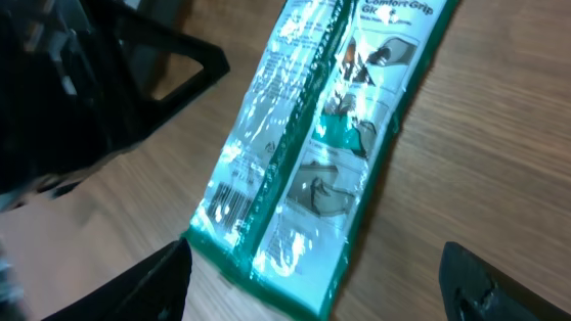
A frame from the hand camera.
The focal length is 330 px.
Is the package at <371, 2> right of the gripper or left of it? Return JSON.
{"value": "right"}
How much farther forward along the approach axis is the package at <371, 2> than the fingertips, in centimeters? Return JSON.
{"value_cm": 18}
